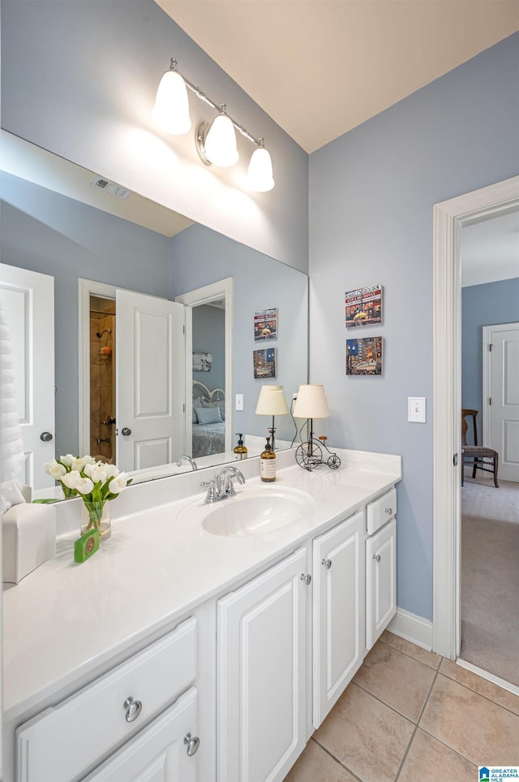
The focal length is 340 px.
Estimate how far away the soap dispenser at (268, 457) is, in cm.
164.3
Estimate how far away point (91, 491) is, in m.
0.973
